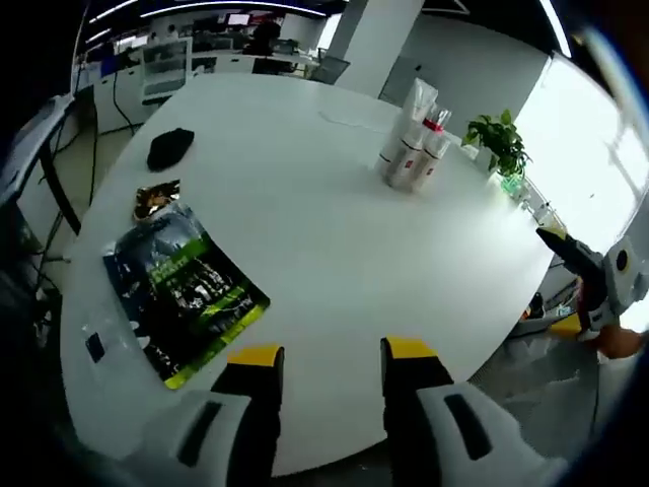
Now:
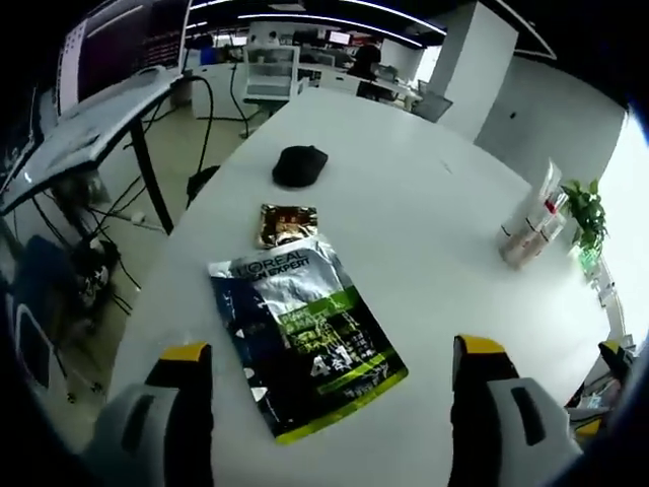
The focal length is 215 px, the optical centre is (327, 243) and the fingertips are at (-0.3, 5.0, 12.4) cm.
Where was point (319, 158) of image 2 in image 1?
[186, 137]
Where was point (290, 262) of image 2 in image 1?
[156, 226]
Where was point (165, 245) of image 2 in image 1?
[75, 246]
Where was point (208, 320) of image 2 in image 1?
[105, 292]
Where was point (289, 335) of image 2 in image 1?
[158, 285]
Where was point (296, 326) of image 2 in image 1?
[163, 276]
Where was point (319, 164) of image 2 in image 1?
[187, 142]
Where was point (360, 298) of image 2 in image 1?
[212, 242]
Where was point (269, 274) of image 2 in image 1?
[141, 241]
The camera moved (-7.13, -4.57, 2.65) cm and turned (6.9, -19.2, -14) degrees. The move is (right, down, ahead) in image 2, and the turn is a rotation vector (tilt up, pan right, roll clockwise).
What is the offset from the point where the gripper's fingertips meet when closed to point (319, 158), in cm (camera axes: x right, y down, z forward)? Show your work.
Same point in image 1: (186, 137)
Lens distortion: too large to triangulate
Depth by eye ≈ 30.1 cm
Right of the camera ≈ -1.2 cm
Down from the camera ≈ -12.6 cm
Offset = (right, down, depth) - fingertips = (-1.2, -12.6, 30.1) - (-0.3, 5.0, 12.4) = (-0.9, -17.6, 17.7) cm
Between the fingers? no
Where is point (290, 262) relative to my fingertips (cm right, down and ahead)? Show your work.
Same point in image 1: (156, 226)
Lens distortion: too large to triangulate
Depth by eye ≈ 19.7 cm
Right of the camera = (x - centre x) · depth / focal length = (290 - 327) · 19.7 / 215 = -3.4 cm
Down from the camera = (y - centre y) · depth / focal length = (262 - 243) · 19.7 / 215 = 1.7 cm
Offset = (right, down, depth) - fingertips = (-3.4, 1.7, 19.7) - (-0.3, 5.0, 12.4) = (-3.1, -3.3, 7.3) cm
Between the fingers? no
